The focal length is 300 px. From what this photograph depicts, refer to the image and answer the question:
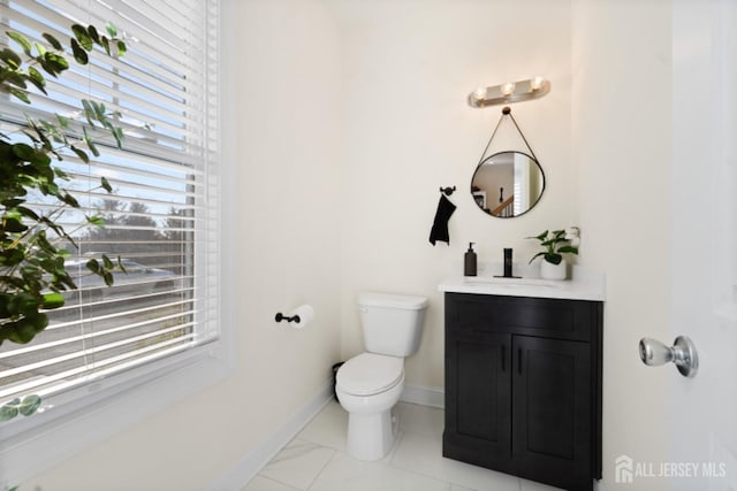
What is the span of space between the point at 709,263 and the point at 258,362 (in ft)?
5.23

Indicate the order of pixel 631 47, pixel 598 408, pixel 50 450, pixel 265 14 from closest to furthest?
pixel 50 450, pixel 631 47, pixel 598 408, pixel 265 14

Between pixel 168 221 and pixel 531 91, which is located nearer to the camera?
pixel 168 221

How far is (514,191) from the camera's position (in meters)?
1.93

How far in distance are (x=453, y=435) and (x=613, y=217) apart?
1246 millimetres

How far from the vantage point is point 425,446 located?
1680 mm

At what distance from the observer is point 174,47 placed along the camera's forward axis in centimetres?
113

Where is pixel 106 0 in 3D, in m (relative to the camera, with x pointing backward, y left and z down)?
(-0.92, 0.80, -0.75)

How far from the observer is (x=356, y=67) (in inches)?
91.3

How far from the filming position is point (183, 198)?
118 cm

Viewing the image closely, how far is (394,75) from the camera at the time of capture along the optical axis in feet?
7.27

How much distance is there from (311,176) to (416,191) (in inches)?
29.1

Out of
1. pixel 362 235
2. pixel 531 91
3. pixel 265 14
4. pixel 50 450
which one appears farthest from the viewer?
pixel 362 235

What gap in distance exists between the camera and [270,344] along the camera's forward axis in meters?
1.58

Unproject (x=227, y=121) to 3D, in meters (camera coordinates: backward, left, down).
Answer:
(-1.31, 0.61, -0.54)

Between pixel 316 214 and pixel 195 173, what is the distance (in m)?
0.89

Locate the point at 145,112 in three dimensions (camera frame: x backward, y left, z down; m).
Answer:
(-1.05, 0.77, -0.46)

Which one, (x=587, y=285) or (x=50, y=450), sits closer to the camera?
(x=50, y=450)

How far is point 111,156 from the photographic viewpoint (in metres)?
0.95

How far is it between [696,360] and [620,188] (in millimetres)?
849

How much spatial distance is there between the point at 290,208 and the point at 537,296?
136 centimetres

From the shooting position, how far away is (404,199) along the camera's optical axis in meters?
2.19

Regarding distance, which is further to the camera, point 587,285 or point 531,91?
point 531,91
